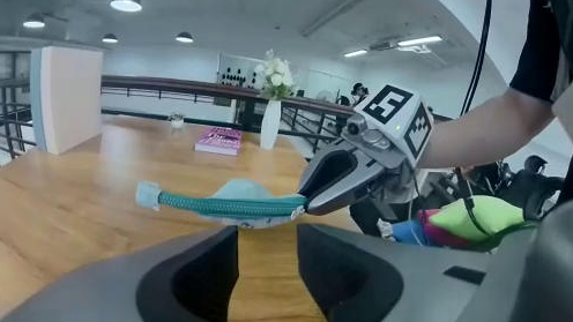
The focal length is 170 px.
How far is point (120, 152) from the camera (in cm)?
46.5
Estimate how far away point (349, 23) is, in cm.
375.8
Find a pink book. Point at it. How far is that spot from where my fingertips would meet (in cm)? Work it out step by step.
Where the fingertips would meet: at (277, 221), depth ≈ 11.0 cm
Pink book: at (218, 140), depth ≈ 66.0 cm
Ahead = object depth − fingertip depth = 66.0 − 11.0 = 55.0 cm
Right of the fingertips ≈ -18.6 cm
Down from the fingertips ≈ -5.9 cm
Distance = √(ahead² + right² + down²) = √(55.0² + (-18.6)² + (-5.9)²) = 58.4 cm
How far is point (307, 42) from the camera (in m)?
5.134
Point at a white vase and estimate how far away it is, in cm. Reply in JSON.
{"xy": [272, 117], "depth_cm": 71.1}
